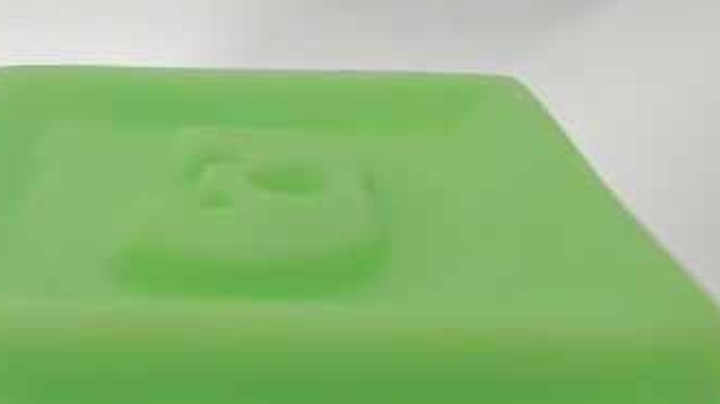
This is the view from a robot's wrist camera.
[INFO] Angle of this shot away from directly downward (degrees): 22
